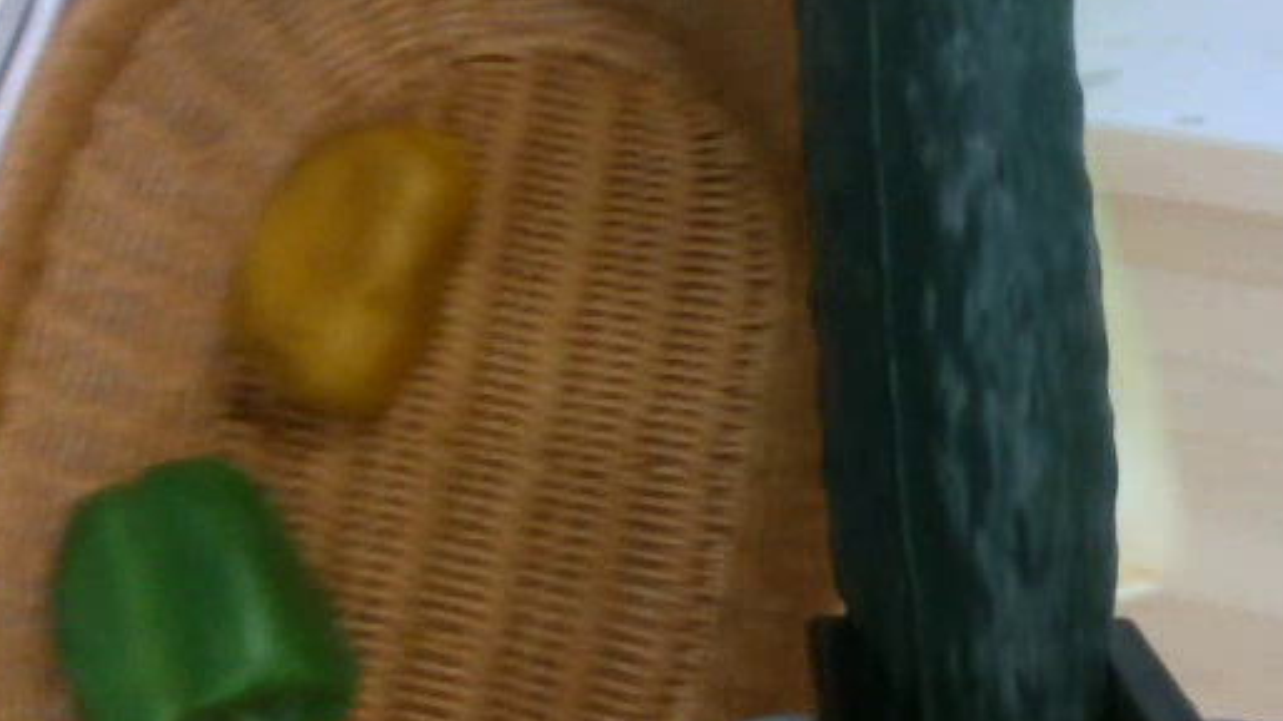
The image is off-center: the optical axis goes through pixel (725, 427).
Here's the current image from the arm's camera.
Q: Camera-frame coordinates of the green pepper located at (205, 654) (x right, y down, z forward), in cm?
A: (-13.3, 5.9, 39.0)
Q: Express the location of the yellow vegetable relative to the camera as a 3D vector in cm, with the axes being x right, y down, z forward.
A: (-10.6, -5.4, 43.4)
